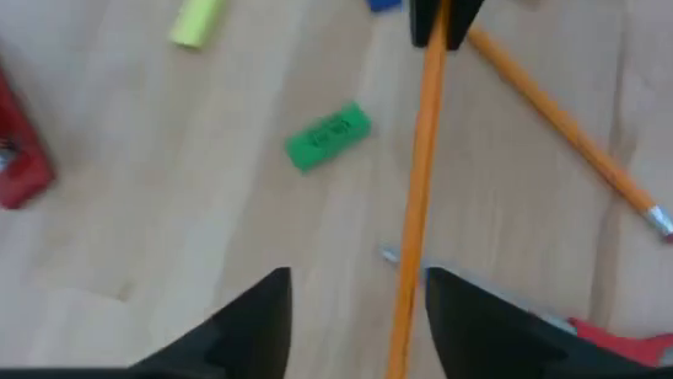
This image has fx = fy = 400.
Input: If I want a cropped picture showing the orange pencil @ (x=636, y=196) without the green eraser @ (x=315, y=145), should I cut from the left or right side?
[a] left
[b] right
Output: a
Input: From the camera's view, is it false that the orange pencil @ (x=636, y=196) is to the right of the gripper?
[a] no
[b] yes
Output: a
